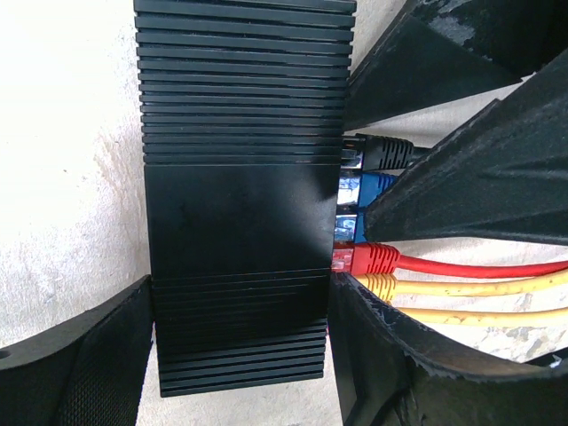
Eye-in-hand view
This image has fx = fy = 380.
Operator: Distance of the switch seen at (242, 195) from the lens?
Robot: 13 centimetres from the camera.
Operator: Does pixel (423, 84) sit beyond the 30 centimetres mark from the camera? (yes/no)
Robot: No.
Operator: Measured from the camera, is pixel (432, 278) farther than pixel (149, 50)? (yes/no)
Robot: Yes.
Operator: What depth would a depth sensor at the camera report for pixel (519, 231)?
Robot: Close to 11 centimetres.
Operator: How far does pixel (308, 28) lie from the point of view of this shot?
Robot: Its depth is about 12 centimetres.
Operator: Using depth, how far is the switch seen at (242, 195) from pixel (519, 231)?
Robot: ~8 centimetres
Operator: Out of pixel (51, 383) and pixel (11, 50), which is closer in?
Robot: Pixel (51, 383) sits closer.
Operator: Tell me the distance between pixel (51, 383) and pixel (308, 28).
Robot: Looks like 11 centimetres.
